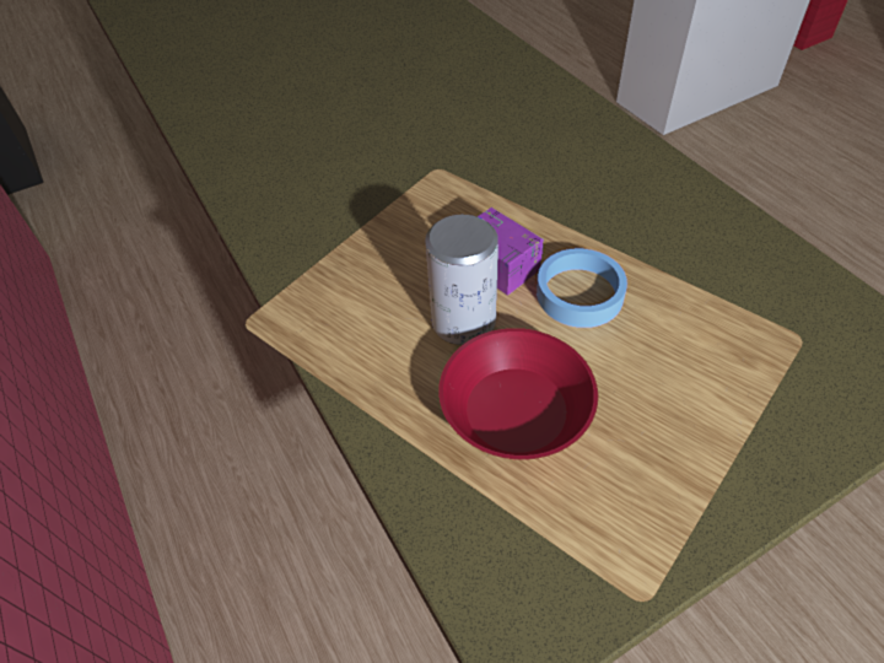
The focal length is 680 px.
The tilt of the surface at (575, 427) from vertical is 34 degrees.
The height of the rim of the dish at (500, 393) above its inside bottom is 3.2 centimeters.
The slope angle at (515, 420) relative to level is 0 degrees.
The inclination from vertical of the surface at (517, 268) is 1 degree.
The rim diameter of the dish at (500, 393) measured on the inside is 13.3 centimeters.
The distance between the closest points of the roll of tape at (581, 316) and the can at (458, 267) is 5.1 centimeters.
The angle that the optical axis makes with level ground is 50 degrees.
